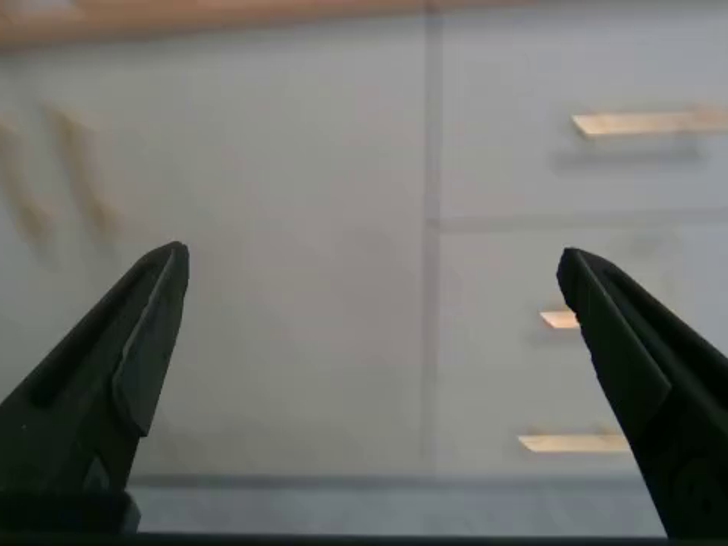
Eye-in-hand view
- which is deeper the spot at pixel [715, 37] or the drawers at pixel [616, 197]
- The drawers at pixel [616, 197].
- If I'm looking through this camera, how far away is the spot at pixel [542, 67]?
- 483mm.
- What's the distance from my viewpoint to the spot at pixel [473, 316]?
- 649mm.
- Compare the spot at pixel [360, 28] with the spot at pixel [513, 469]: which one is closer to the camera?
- The spot at pixel [360, 28].
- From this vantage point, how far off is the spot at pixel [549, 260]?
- 598mm.
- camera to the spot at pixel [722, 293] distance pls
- 628mm.
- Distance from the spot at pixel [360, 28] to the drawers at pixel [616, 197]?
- 332mm.
